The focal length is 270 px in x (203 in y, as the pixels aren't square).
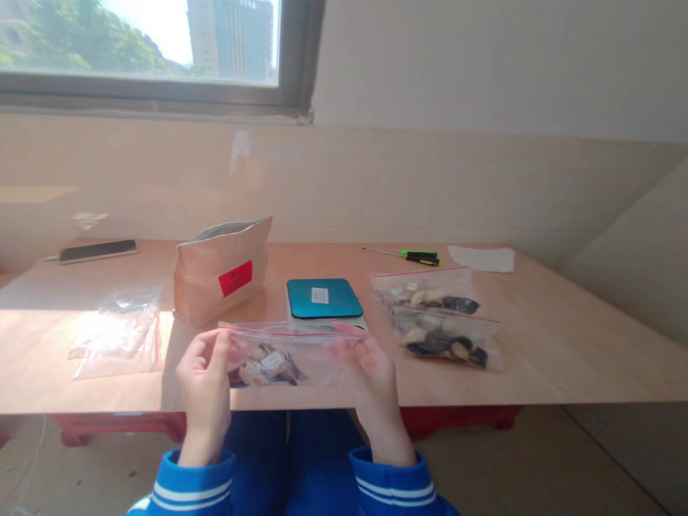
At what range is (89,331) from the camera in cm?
36.2

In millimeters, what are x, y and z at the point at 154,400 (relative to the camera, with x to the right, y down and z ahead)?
(-242, 247, 311)

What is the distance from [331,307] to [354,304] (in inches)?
1.69

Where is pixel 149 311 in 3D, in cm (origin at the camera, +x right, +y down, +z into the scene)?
(-33.8, 12.5, 41.7)

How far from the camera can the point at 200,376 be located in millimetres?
241

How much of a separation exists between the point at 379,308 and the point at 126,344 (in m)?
0.43

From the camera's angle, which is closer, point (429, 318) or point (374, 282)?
point (429, 318)

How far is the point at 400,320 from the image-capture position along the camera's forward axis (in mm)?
495

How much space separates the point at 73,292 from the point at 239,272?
1.147ft

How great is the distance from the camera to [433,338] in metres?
0.46

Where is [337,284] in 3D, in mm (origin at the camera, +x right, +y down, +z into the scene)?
(-16, 70, 560)

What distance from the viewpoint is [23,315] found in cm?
36.0

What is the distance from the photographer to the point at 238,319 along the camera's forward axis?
1.506ft

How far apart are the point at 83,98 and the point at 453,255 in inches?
37.49

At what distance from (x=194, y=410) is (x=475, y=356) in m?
0.41

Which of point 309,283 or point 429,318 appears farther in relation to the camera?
point 309,283

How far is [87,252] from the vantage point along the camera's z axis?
21.01 inches

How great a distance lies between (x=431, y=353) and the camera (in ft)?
1.51

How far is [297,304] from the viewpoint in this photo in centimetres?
48.7

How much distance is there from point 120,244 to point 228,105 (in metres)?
0.49
